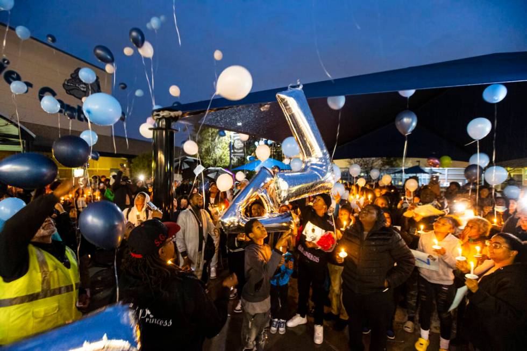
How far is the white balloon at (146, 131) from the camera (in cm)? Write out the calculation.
Endpoints: (145, 122), (145, 138)
Physical span ≈ 31.7 cm
Apparent span = 138 − 122 = 16 px
Focal length ≈ 250 px
Distance = focal length × physical span ÷ apparent span = 250 × 31.7 ÷ 16 = 495.3 cm
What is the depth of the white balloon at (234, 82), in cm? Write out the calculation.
Endpoints: (216, 82), (252, 82)
Physical span ≈ 29.7 cm
Apparent span = 252 − 216 = 36 px
Distance = focal length × physical span ÷ apparent span = 250 × 29.7 ÷ 36 = 206.2 cm
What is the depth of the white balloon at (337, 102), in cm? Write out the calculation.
Endpoints: (326, 101), (345, 101)
Physical span ≈ 32.1 cm
Apparent span = 345 − 326 = 19 px
Distance = focal length × physical span ÷ apparent span = 250 × 32.1 ÷ 19 = 422.4 cm
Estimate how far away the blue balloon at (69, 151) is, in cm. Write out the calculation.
Endpoints: (52, 151), (90, 151)
Physical span ≈ 29.1 cm
Apparent span = 90 − 52 = 38 px
Distance = focal length × physical span ÷ apparent span = 250 × 29.1 ÷ 38 = 191.4 cm
